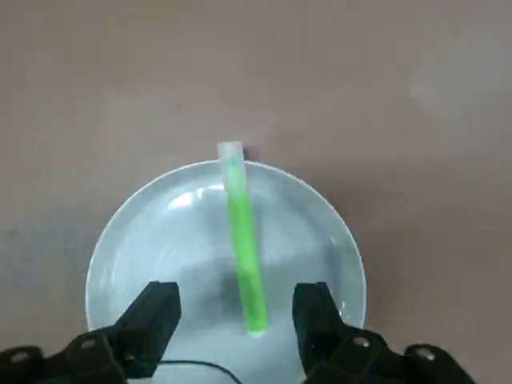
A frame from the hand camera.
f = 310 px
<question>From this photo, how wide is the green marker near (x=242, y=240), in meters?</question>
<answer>0.017</answer>
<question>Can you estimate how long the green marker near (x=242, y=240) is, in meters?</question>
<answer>0.136</answer>
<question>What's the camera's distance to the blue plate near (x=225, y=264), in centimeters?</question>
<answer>21.8</answer>
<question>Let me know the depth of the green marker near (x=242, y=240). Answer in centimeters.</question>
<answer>20.9</answer>
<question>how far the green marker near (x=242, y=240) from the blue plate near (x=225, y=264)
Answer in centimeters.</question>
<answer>2.4</answer>
